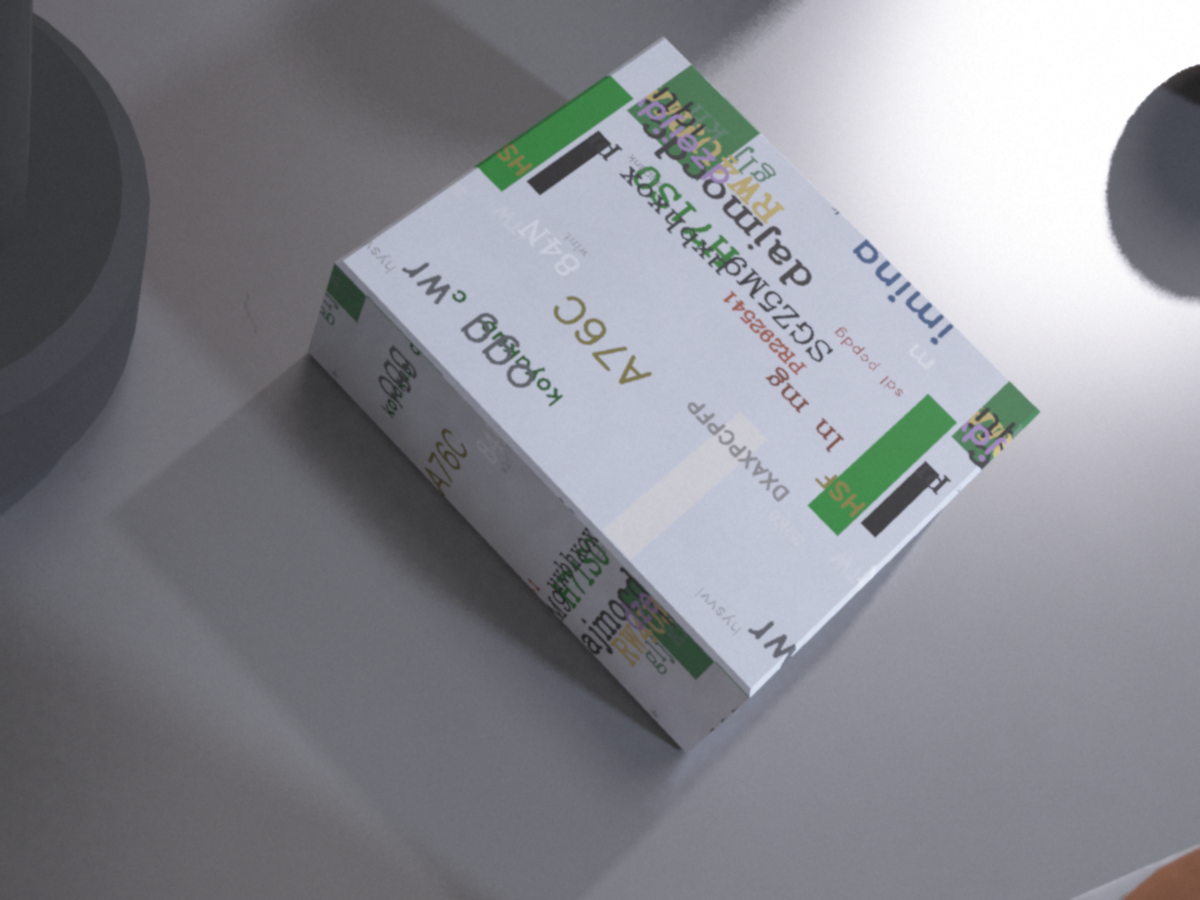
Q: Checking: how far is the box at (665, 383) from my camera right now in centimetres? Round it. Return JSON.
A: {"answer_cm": 28}
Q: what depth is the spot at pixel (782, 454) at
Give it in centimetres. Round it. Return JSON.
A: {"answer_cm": 28}
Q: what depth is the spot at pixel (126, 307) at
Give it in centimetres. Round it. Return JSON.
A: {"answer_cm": 26}
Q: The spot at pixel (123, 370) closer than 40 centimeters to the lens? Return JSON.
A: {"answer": true}
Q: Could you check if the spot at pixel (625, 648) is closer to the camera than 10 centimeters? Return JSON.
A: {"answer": false}
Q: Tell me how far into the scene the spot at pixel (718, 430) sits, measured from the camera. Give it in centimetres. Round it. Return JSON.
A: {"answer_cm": 28}
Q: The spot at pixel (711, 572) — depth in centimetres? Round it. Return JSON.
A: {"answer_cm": 27}
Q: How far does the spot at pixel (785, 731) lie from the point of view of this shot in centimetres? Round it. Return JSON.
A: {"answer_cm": 30}
